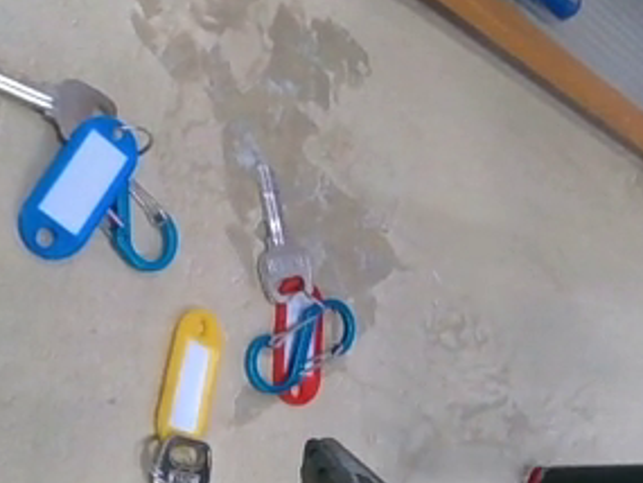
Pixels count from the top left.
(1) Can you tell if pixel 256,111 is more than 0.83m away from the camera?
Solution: no
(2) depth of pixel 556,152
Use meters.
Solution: 0.510
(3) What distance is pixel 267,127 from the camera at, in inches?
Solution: 13.3
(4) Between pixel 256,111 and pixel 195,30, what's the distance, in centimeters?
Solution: 3.8
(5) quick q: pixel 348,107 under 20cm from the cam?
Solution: no
